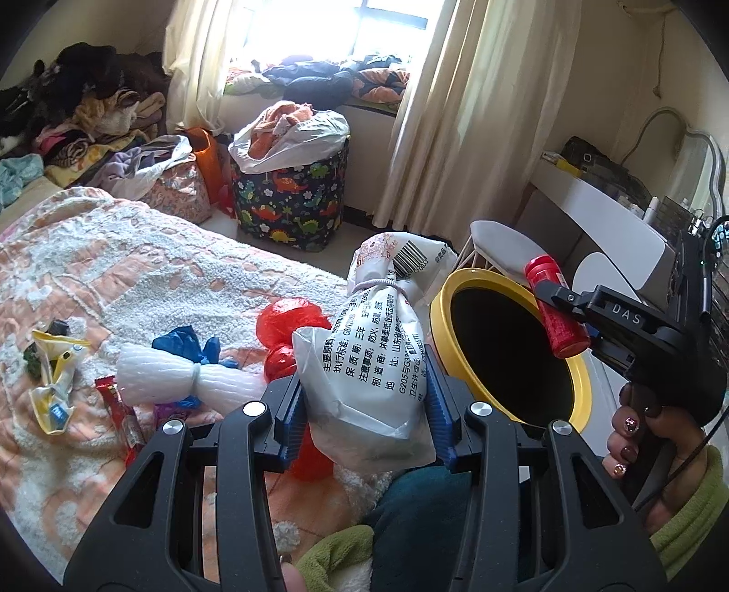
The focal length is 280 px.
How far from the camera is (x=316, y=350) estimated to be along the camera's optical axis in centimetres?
10.0

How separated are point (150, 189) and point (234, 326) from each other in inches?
42.82

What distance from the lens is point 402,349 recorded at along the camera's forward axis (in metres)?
0.11

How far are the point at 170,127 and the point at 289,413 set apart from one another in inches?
70.77

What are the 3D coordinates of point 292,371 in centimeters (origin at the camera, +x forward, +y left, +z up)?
(17.7, 4.7, -5.4)

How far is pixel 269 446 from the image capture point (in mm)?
65

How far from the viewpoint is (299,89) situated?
1090 millimetres

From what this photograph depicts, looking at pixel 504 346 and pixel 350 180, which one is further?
pixel 350 180

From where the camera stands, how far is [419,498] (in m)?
0.17

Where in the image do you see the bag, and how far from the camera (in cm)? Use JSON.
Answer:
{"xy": [369, 364], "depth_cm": 10.1}

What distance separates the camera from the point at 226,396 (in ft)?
0.53

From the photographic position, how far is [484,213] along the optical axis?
1.19m

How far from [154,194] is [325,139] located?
2.529 ft

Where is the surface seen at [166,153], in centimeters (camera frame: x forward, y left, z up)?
(93.8, 90.7, 62.8)

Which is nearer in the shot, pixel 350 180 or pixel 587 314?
pixel 587 314

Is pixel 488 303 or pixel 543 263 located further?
pixel 488 303

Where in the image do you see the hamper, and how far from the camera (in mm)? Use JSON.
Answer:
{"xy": [292, 200], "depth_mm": 1043}

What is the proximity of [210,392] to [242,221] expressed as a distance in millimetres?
1196

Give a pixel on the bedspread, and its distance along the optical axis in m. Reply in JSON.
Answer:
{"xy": [137, 282], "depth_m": 0.246}

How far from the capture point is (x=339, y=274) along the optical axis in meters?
1.20
